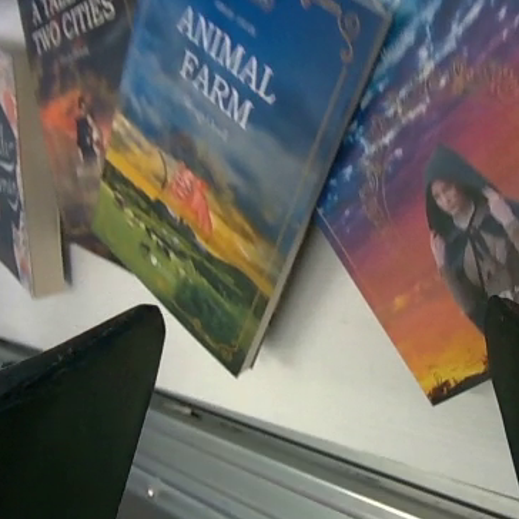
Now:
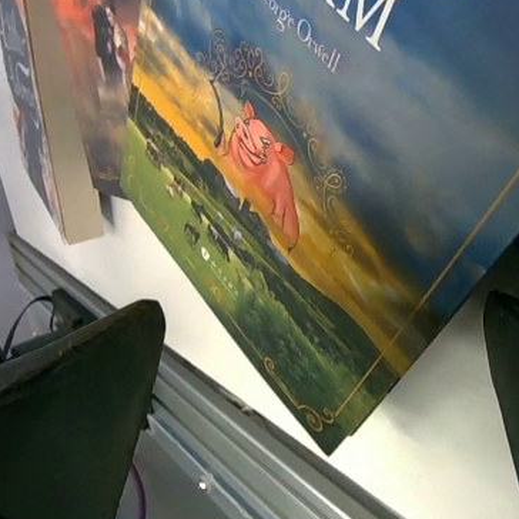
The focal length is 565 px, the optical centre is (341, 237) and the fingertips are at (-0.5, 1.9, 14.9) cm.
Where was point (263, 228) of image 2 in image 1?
[191, 232]
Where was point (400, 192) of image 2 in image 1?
[259, 194]
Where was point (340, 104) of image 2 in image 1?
[229, 156]
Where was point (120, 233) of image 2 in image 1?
[77, 286]
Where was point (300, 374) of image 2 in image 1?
[216, 322]
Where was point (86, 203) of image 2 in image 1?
[53, 260]
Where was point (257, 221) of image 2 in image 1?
[187, 229]
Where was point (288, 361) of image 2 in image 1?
[209, 316]
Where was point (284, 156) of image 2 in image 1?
[202, 187]
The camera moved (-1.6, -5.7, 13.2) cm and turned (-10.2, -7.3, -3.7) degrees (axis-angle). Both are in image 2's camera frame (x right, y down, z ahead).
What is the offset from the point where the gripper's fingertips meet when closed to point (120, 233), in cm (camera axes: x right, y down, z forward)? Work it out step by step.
In image 1: (77, 286)
Lens distortion: small
Without the rotation = (77, 286) rotated by (10.2, 7.3, 3.7) degrees = (160, 171)
Shift in y = 171 − 233 = -62 px
Pixels from centre = 171 − 237 = -66 px
Depth = (focal length × move down − pixels from centre × move ahead) ÷ shift = (565 × (-5.7) − (-66) × 13.2) ÷ (-62) = (-3220.5 − (-871.2)) ÷ (-62) = -2349.3 ÷ (-62) = 37.9 cm
Right of the camera = (x − centre x) × depth ÷ focal length = (120 − 341) × 37.9 ÷ 565 = -14.8 cm
Down from the camera = (y − centre y) × depth ÷ focal length = (233 − 237) × 37.9 ÷ 565 = -0.3 cm
Offset = (right, down, depth) − fingertips = (-14.8, -0.3, 37.9) − (-0.5, 1.9, 14.9) = (-14.3, -2.2, 23.0) cm
Would the fingertips close on that exact spot? no
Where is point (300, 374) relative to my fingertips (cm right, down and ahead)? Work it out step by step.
In image 1: (216, 322)
Lens distortion: small
Without the rotation = (216, 322) rotated by (10.2, 7.3, 3.7) degrees = (289, 214)
Shift in y = 214 − 374 = -160 px
Pixels from centre = 214 − 237 = -23 px
Depth = (focal length × move down − pixels from centre × move ahead) ÷ shift = (565 × (-5.7) − (-23) × 13.2) ÷ (-160) = (-3220.5 − (-303.6)) ÷ (-160) = -2916.9 ÷ (-160) = 18.2 cm
Right of the camera = (x − centre x) × depth ÷ focal length = (300 − 341) × 18.2 ÷ 565 = -1.3 cm
Down from the camera = (y − centre y) × depth ÷ focal length = (374 − 237) × 18.2 ÷ 565 = 4.4 cm
Offset = (right, down, depth) − fingertips = (-1.3, 4.4, 18.2) − (-0.5, 1.9, 14.9) = (-0.8, 2.5, 3.3) cm
Would the fingertips close on that exact spot? no
